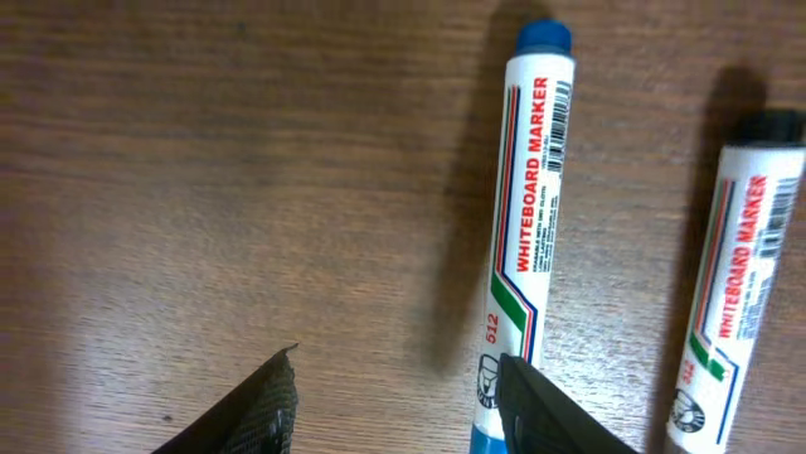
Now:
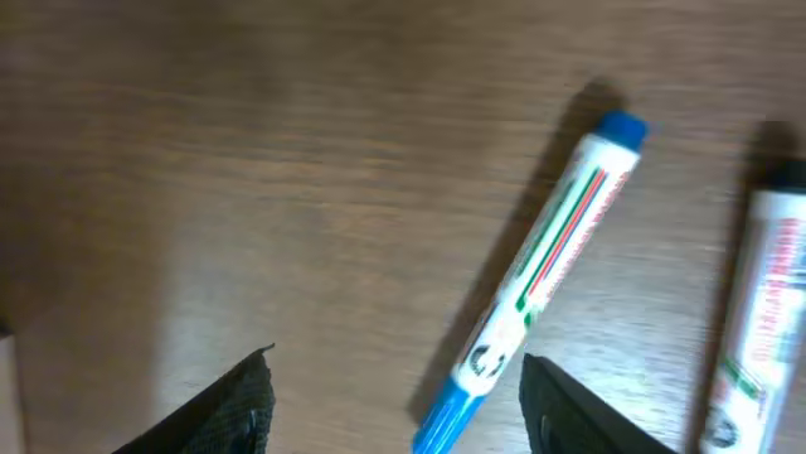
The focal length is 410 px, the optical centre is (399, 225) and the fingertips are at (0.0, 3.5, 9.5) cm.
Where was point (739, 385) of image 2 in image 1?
[709, 365]
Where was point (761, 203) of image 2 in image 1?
[728, 162]
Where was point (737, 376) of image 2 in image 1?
[706, 356]
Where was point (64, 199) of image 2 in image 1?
out of view
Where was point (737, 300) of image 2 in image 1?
[703, 273]
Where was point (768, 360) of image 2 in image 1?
[733, 335]
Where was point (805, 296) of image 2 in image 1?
[773, 264]
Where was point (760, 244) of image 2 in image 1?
[727, 208]
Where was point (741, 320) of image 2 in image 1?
[708, 296]
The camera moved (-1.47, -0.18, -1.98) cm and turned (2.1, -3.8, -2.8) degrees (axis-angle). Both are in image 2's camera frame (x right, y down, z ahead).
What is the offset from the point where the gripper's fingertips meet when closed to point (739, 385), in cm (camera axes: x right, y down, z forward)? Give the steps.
In image 1: (709, 365)
Lens distortion: small
Corrected for the turn = (709, 365) rotated by (-2.1, 3.8, 2.8) degrees = (751, 407)
Disparity in y = 407 − 385 = 22 px
Pixels from centre = 407 − 225 = 182 px
Depth = (focal length × move down − pixels from centre × move ahead) / disparity = (410 × (-0.18) − 182 × (-1.98)) / 22 = (-73.8 − (-360.36)) / 22 = 286.56 / 22 = 13.0 cm
Right of the camera = (x − centre x) × depth / focal length = (739 − 399) × 13.0 / 410 = 10.8 cm
Down from the camera = (y − centre y) × depth / focal length = (385 − 225) × 13.0 / 410 = 5.1 cm
Offset = (right, down, depth) − fingertips = (10.8, 5.1, 13.0) − (0.0, 3.5, 9.5) = (10.8, 1.6, 3.5) cm
Between the fingers? no
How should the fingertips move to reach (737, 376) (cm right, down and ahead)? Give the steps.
In image 1: (706, 356)
Lens distortion: small
Corrected for the turn = (706, 356) rotated by (-2.1, 3.8, 2.8) degrees = (748, 397)
Disparity in y = 397 − 376 = 21 px
Pixels from centre = 397 − 225 = 172 px
Depth = (focal length × move down − pixels from centre × move ahead) / disparity = (410 × (-0.18) − 172 × (-1.98)) / 21 = (-73.8 − (-340.56)) / 21 = 266.76 / 21 = 12.7 cm
Right of the camera = (x − centre x) × depth / focal length = (737 − 399) × 12.7 / 410 = 10.5 cm
Down from the camera = (y − centre y) × depth / focal length = (376 − 225) × 12.7 / 410 = 4.7 cm
Offset = (right, down, depth) − fingertips = (10.5, 4.7, 12.7) − (0.0, 3.5, 9.5) = (10.5, 1.2, 3.2) cm
Between the fingers? no
